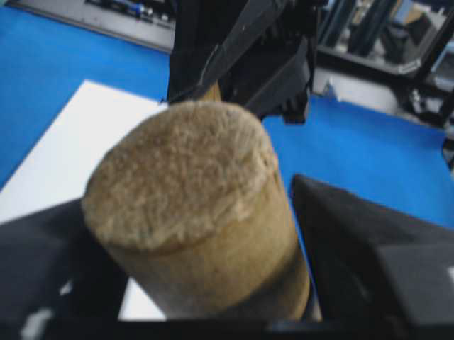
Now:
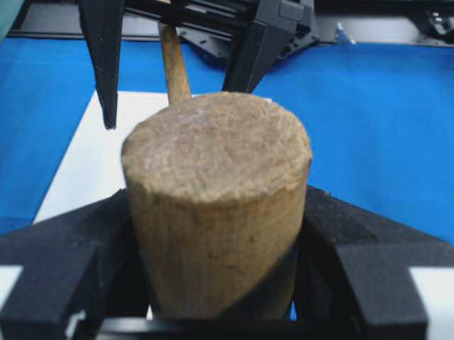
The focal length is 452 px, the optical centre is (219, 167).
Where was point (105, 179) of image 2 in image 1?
[79, 173]
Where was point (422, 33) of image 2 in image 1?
[400, 106]
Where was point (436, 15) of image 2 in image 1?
[415, 94]
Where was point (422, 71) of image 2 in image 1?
[396, 142]
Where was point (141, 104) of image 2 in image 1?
[129, 107]
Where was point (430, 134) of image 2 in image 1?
[395, 203]
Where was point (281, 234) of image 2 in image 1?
moved
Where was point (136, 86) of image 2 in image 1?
[127, 88]
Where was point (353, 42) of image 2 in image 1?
[339, 99]
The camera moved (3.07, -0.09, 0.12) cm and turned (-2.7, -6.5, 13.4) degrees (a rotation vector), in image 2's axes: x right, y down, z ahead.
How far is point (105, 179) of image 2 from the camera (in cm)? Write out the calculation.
In image 1: (79, 173)
Lens distortion: small
Corrected for the turn = (79, 173) rotated by (2.7, 6.5, -13.4) degrees = (136, 177)
Parallax in x = 136 - 105 = 31 px
Pixels from centre = 136 - 219 = -83 px
Depth = (focal length · move right - pixels from centre · move ahead) / parallax = (452 · 3.07 - (-83) · 0.12) / 31 = (1387.64 - (-9.96)) / 31 = 1397.6 / 31 = 45.1 cm
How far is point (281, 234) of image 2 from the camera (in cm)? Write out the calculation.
In image 1: it moved, so can't triangulate
Depth ≈ 8.8 cm
